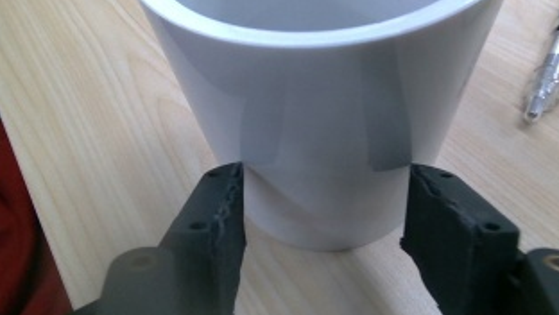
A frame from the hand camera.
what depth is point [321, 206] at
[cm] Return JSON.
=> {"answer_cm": 12.2}
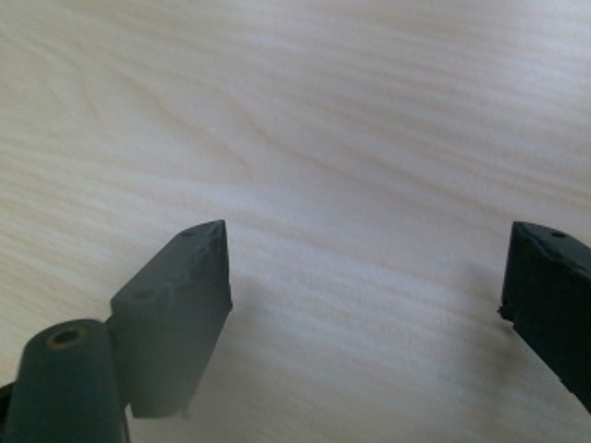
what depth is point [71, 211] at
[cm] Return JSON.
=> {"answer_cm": 13.0}
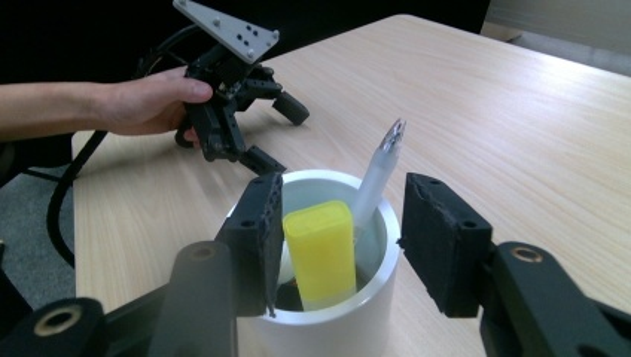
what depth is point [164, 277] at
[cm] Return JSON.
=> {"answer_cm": 25.4}
